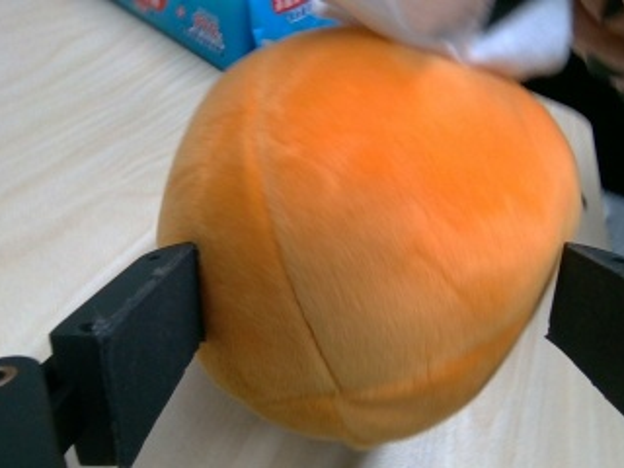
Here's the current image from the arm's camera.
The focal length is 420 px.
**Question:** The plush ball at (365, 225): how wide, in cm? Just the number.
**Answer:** 8.1

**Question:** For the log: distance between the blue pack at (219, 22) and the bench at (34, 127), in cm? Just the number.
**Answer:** 12.4

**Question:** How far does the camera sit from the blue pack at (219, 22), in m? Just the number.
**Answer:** 0.264

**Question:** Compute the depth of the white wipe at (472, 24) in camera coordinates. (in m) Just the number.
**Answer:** 0.100

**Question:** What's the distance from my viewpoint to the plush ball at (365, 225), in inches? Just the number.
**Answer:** 3.3

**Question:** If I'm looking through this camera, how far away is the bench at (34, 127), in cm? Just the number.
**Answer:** 20.8

